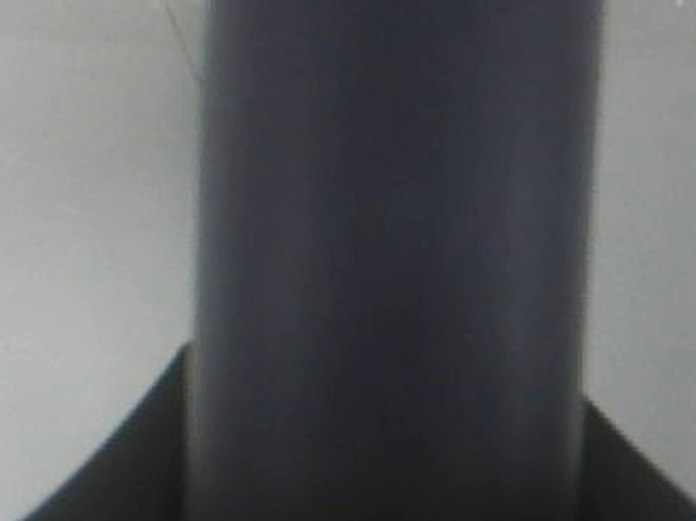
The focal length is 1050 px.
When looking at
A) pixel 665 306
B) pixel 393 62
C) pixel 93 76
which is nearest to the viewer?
pixel 393 62

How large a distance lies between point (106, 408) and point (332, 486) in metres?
0.112

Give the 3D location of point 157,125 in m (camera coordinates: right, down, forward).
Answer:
(-0.031, -0.022, 0.168)

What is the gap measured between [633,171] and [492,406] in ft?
0.390

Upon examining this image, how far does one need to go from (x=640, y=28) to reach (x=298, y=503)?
127mm

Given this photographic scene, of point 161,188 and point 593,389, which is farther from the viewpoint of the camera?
point 593,389

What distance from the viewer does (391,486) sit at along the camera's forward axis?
0.078m

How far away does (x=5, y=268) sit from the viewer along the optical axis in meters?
0.171

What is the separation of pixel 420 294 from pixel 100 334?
113 mm

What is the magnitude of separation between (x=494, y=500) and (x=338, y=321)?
0.059 feet

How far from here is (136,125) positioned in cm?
16.8

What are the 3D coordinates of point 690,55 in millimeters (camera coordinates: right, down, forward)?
(60, -36, 183)

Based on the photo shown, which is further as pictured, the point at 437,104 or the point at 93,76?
the point at 93,76

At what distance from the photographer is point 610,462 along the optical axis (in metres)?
0.092

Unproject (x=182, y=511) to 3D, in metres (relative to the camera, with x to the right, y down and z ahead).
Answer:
(-0.013, 0.020, 0.087)

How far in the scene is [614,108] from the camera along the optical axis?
0.183 m

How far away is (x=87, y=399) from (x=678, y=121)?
11.3cm

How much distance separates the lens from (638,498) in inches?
3.40

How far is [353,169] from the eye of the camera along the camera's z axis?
0.074 m

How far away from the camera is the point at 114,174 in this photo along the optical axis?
0.170m

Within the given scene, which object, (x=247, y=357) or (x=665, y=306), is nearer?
(x=247, y=357)

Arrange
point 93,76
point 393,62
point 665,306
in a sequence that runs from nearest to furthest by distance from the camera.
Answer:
point 393,62, point 93,76, point 665,306

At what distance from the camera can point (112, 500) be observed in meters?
0.085
